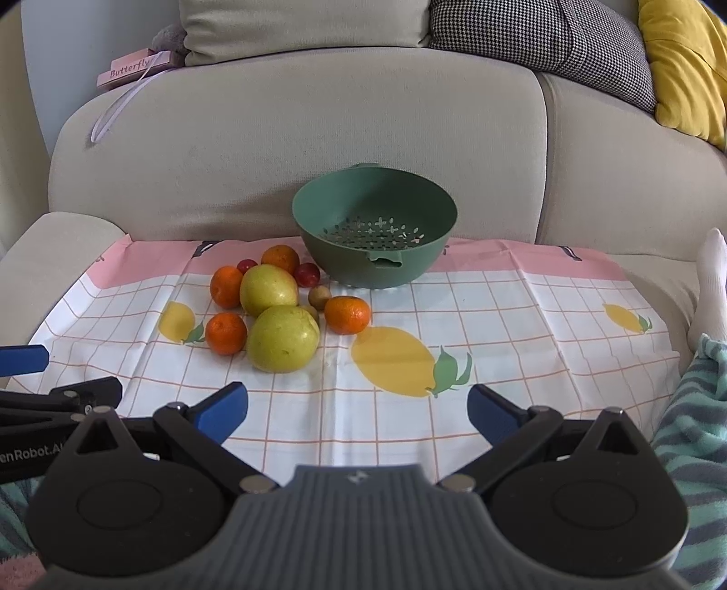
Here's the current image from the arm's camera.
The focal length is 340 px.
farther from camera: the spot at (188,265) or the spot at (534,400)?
The spot at (188,265) is farther.
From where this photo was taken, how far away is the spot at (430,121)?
Around 17.1 inches.
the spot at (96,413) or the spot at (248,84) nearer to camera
The spot at (96,413) sits closer.
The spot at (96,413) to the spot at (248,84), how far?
Around 20.1 inches.
